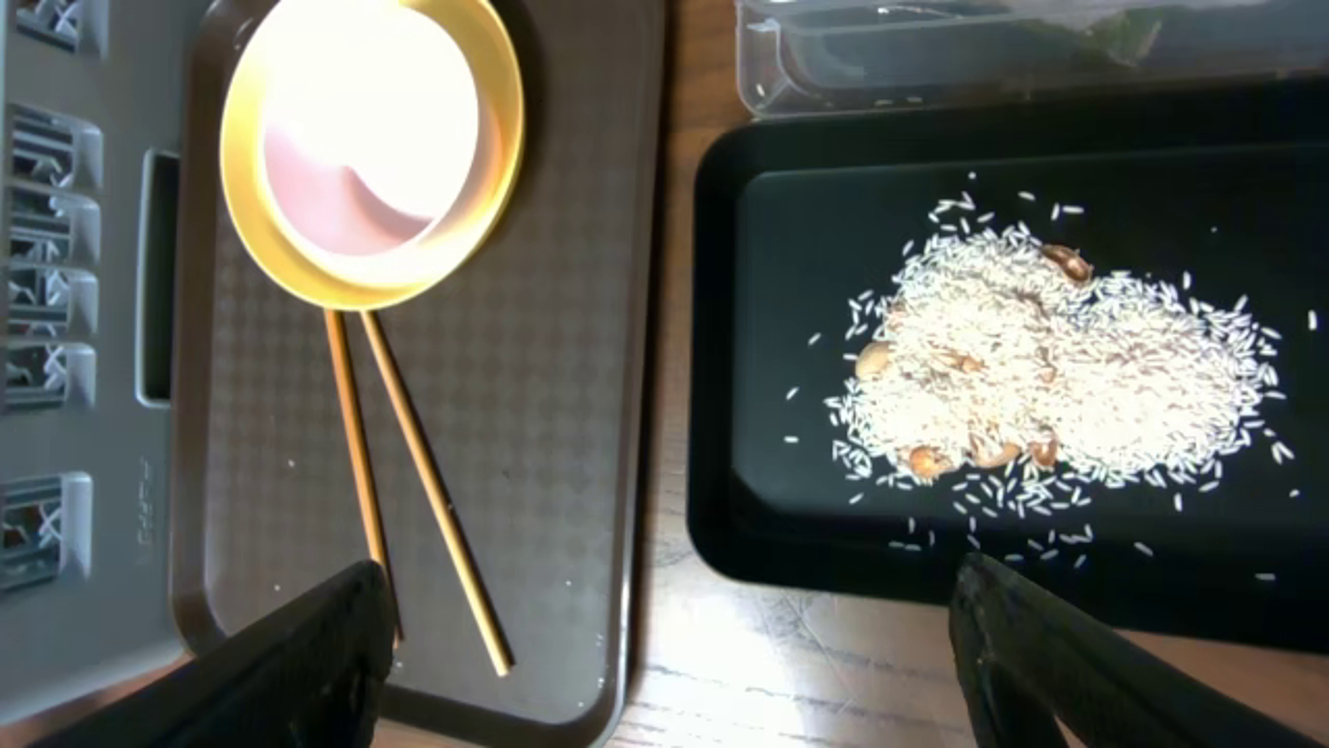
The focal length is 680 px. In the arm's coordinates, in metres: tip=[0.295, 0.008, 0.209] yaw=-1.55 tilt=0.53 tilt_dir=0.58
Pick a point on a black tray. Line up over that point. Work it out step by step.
Black tray: pixel (1192, 169)
Going straight down, the gripper lands at: (805, 454)
Gap right in the picture: about 0.146 m
Gap up in the picture: about 0.114 m
Picture right, in the arm's axes = (cos(yaw), sin(yaw)) = (cos(-1.55), sin(-1.55)) = (0.021, -1.000)
Picture up, in the arm's axes = (-sin(yaw), cos(yaw)) = (1.000, 0.021)
Move = gap right * picture right + gap up * picture up = 0.146 * (0.021, -1.000) + 0.114 * (1.000, 0.021) = (0.117, -0.144) m
Goal = tip + move = (0.295, 0.008) + (0.117, -0.144) = (0.412, -0.136) m
Distance to move = sqrt(0.117^2 + (-0.144)^2) = 0.186 m
Lined up to begin with (within 0.02 m)? 0.186 >= 0.02, so no
